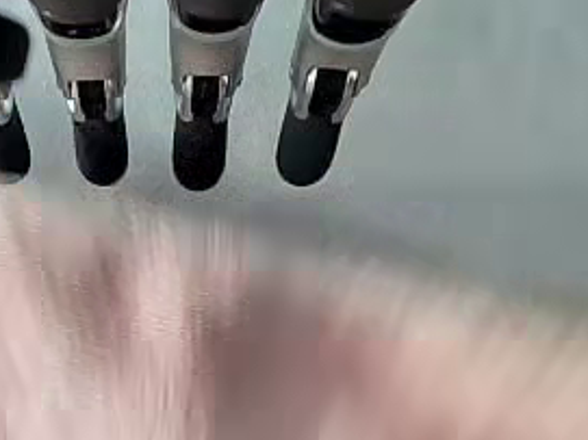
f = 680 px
### Is pixel (307, 76) nearer the camera than pixel (226, 230), or is it the reverse?
A. pixel (226, 230) B. pixel (307, 76)
B.

### What's the camera depth reading for pixel (476, 176)?
A. 890 millimeters B. 157 millimeters C. 499 millimeters D. 280 millimeters
D.

### From the camera, how far is pixel (11, 48)?
A. 44 millimeters B. 69 millimeters
B.

### I want to know how far pixel (489, 191) is from pixel (458, 83).
A. 41 millimeters B. 62 millimeters C. 94 millimeters D. 144 millimeters
A.

### Tell me whether pixel (489, 191) is closer to the camera than pixel (309, 94).
A. Yes B. No
B.

### Pixel (309, 94) from pixel (11, 48), distance?
A. 50 millimeters B. 94 millimeters
B.

